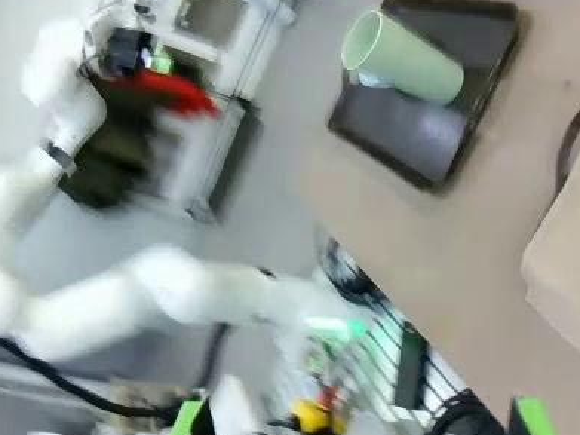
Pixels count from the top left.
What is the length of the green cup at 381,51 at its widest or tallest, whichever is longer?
It's about 169 millimetres long.
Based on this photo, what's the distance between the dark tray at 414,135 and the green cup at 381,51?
Around 175 millimetres.
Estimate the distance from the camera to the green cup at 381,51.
It's roughly 629 millimetres from the lens.
